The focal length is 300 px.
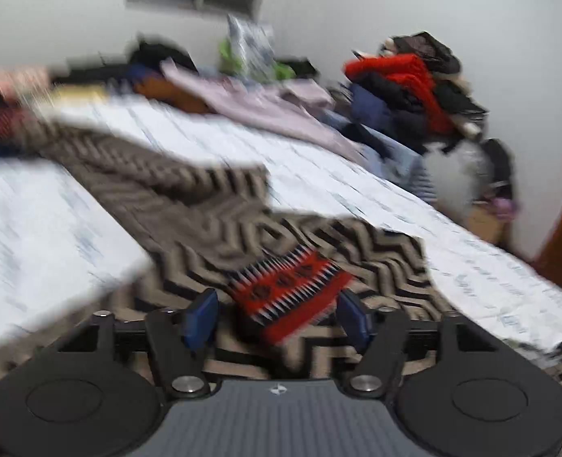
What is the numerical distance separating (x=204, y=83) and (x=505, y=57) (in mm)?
2009

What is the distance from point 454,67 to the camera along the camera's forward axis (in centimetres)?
141.5

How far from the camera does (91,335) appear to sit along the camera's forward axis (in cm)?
7.3

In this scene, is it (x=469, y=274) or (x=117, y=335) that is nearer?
(x=117, y=335)

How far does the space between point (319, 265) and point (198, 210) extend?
10.7 centimetres

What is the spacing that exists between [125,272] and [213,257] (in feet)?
0.188

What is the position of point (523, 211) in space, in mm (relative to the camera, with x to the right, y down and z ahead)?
(1636, -109, 1556)

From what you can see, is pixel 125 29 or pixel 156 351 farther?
pixel 125 29

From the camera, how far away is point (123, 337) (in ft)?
0.252

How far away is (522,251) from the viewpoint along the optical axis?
1.610m

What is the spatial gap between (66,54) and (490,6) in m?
2.790

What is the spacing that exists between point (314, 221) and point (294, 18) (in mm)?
2707

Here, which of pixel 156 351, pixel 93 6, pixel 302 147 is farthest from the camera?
pixel 93 6

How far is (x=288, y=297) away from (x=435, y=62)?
177.8cm

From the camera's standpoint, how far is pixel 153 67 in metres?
0.878

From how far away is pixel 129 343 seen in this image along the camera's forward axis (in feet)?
0.254

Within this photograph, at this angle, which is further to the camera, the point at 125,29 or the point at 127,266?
the point at 125,29

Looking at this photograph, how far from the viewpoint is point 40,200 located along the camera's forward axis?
0.198 meters

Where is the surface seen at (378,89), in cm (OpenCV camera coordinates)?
(51.7, -74.0, 143.2)

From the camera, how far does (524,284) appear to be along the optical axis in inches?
10.42

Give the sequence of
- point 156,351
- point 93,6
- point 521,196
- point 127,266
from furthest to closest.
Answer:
point 521,196, point 93,6, point 127,266, point 156,351

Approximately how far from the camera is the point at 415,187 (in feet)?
2.371

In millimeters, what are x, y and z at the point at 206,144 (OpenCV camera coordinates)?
(-97, -109, 375)
